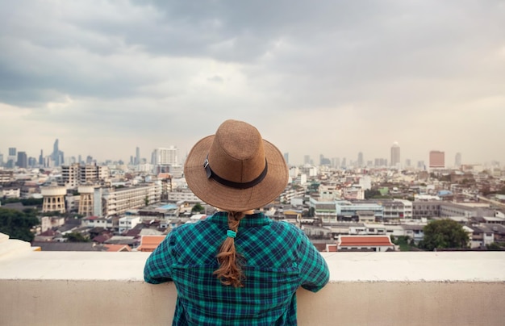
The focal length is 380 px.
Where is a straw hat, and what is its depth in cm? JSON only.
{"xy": [235, 169], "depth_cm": 107.0}
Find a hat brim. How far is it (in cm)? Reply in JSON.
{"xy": [233, 194], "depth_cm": 110.2}
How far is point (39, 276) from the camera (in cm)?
138.5
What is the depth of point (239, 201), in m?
1.093
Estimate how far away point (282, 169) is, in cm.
124.2
